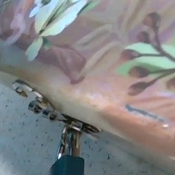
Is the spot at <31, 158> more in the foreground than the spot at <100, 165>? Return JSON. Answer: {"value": false}
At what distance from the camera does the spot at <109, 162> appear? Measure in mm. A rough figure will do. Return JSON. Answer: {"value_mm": 169}
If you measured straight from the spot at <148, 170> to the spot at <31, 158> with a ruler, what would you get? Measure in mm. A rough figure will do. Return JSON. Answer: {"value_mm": 96}
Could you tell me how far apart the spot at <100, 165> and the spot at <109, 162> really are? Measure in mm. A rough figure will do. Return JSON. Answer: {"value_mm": 7}
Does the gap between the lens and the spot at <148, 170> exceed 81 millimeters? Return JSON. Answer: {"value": true}
